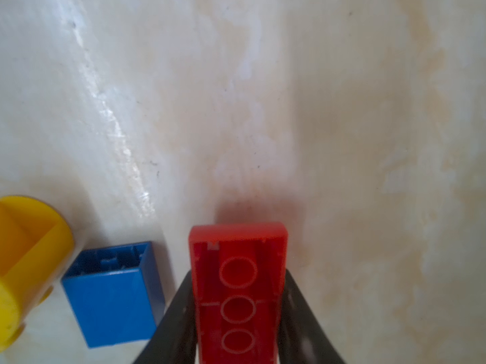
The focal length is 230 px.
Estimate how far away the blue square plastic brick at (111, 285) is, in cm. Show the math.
Actual span ≈ 4.1 cm
Opposite edges: (106, 247), (121, 343)
Span in pixels = √((121 − 106)² + (343 − 247)²) = 97 px
Depth = focal length × actual span / span in pixels = 230 × 4.1 / 97 = 9.7 cm
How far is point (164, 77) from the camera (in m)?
0.084
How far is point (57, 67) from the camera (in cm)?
7.9
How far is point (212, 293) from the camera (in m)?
0.077
